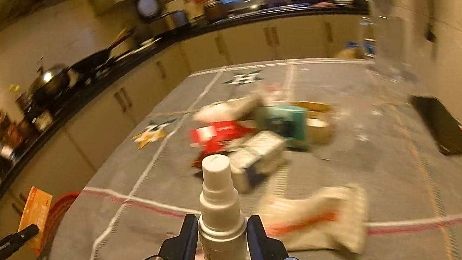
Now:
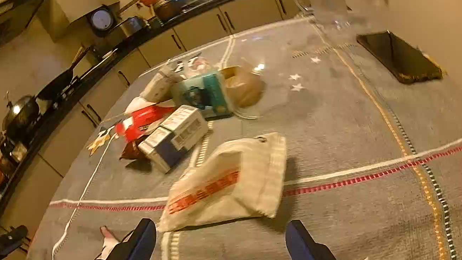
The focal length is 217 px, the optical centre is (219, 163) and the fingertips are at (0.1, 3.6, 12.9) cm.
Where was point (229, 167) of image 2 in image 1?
[328, 208]
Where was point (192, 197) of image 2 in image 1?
[292, 227]
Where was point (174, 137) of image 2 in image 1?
[262, 162]
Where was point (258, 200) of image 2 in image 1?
[347, 238]
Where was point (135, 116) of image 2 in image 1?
[215, 127]
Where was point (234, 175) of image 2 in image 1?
[330, 215]
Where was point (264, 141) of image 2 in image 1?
[352, 190]
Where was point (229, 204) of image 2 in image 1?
[318, 236]
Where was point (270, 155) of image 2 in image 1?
[355, 203]
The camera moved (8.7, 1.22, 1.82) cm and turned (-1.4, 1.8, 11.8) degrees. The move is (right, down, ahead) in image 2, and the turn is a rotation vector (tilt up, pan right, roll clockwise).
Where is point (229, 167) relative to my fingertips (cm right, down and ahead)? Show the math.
Same point in image 1: (328, 208)
Lens distortion: too large to triangulate
Depth by eye ≈ 15.9 cm
Right of the camera = (x - centre x) · depth / focal length = (229 - 219) · 15.9 / 217 = 0.7 cm
Down from the camera = (y - centre y) · depth / focal length = (167 - 163) · 15.9 / 217 = 0.3 cm
From the fingertips = (right, down, depth) - fingertips = (0.7, 0.3, 15.9) - (0.1, 3.6, 12.9) = (0.6, -3.3, 3.0) cm
If I closed now, would that point be between the fingertips? no
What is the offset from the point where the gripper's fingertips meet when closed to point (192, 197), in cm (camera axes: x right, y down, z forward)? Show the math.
Same point in image 1: (292, 227)
Lens distortion: small
Corrected for the turn = (292, 227) rotated by (1.4, -1.8, -11.8) degrees = (295, 205)
Disparity in x = 295 - 192 = 103 px
Pixels from centre = 295 - 219 = 76 px
Depth = (focal length · move right - pixels from centre · move ahead) / disparity = (217 · 8.7 - 76 · 1.82) / 103 = (1887.9 - 138.32) / 103 = 1749.58 / 103 = 17.0 cm
Right of the camera = (x - centre x) · depth / focal length = (192 - 219) · 17.0 / 217 = -2.1 cm
Down from the camera = (y - centre y) · depth / focal length = (197 - 163) · 17.0 / 217 = 2.7 cm
From the fingertips = (right, down, depth) - fingertips = (-2.1, 2.7, 17.0) - (0.1, 3.6, 12.9) = (-2.2, -0.9, 4.1) cm
If I closed now, would that point be between the fingertips? no
